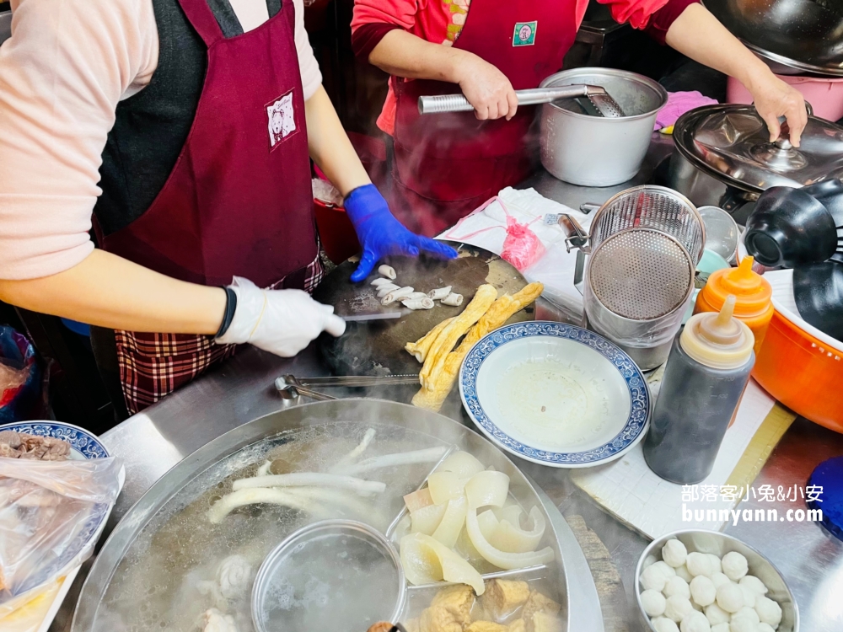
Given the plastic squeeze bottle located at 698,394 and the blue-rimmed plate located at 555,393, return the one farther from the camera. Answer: the blue-rimmed plate
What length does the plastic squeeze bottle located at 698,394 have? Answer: 8.3 inches
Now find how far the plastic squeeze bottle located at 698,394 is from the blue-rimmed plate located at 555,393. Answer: 8.0 inches
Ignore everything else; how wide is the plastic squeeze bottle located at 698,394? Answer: 3.3 inches
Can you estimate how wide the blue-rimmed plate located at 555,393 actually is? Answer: 9.6 inches
